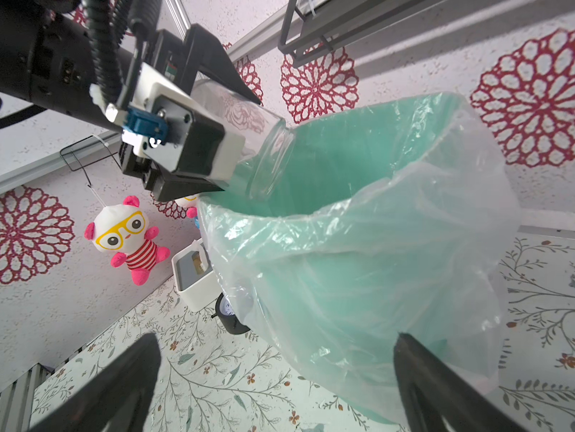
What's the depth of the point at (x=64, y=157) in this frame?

53.3cm.

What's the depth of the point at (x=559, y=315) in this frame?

29.1cm.

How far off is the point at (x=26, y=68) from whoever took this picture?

12.9cm.

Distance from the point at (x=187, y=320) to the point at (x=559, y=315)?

57.4cm.

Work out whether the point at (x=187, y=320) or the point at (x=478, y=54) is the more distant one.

The point at (x=187, y=320).

